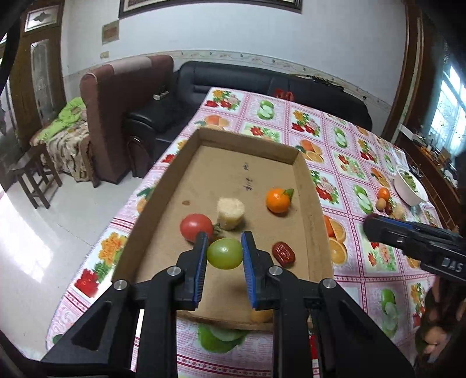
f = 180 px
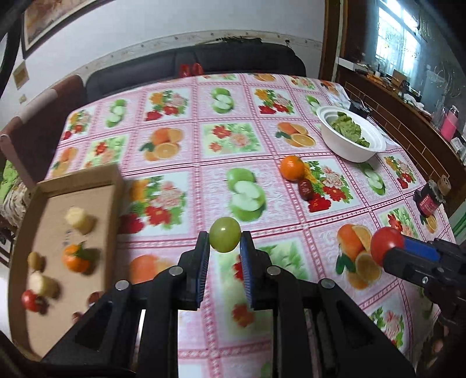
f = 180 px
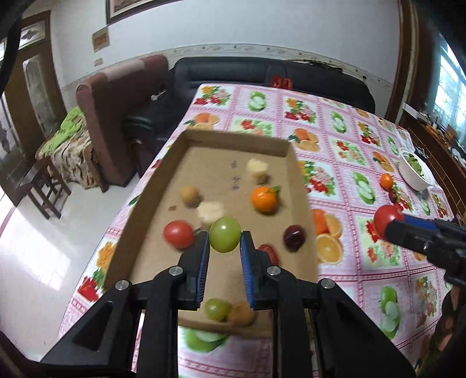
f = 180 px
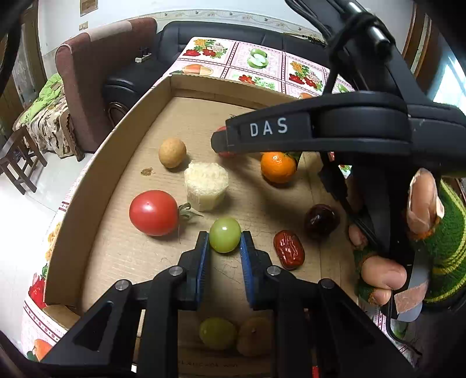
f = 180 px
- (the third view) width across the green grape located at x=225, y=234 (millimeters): 21
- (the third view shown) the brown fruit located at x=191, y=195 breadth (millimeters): 26
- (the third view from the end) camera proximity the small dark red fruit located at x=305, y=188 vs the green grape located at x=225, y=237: green grape
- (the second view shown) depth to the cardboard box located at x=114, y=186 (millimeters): 198
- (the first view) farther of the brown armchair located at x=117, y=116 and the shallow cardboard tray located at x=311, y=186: brown armchair
